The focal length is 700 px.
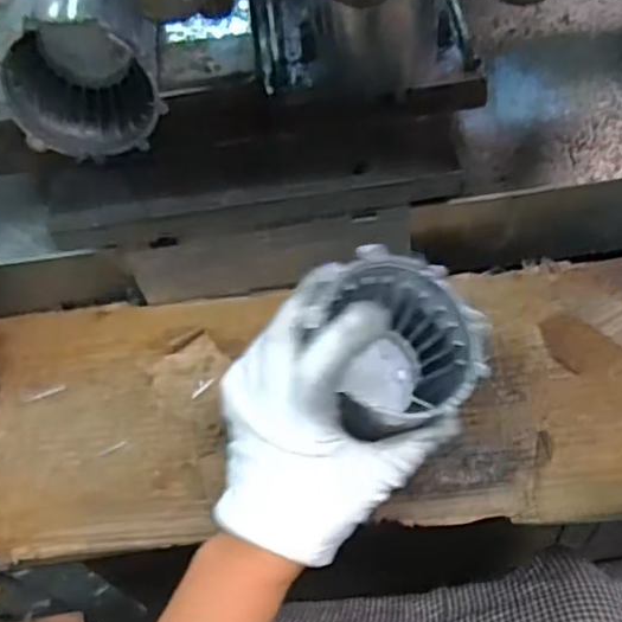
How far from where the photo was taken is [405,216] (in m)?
0.541

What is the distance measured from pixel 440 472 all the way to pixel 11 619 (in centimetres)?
39.9

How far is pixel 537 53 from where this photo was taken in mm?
643

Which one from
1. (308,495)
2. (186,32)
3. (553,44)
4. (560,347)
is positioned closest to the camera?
(308,495)

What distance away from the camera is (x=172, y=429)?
1.692 ft

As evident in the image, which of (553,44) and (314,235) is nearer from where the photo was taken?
(314,235)

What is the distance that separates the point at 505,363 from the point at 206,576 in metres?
0.268

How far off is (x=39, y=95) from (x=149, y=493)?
27.6cm

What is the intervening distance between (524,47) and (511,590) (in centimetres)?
50.3

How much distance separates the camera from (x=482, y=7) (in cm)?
69.4

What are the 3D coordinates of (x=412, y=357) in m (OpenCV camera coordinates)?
(0.064, 0.031, 0.432)

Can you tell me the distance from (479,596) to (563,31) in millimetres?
537

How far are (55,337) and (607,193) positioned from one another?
44.9 cm

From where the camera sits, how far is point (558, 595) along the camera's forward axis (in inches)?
23.95

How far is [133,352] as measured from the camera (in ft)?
1.865

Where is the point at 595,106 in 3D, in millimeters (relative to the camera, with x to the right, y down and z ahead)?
(233, -160, 589)

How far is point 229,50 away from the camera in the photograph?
0.537 m

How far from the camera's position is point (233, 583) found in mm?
354

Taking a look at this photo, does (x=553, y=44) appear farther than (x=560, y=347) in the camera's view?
Yes

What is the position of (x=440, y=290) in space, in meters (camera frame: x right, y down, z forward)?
(0.076, -0.008, 0.407)

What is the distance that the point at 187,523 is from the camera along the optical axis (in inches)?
18.37

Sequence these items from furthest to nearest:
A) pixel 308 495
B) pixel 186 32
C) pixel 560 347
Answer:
pixel 186 32 → pixel 560 347 → pixel 308 495

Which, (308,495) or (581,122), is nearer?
(308,495)
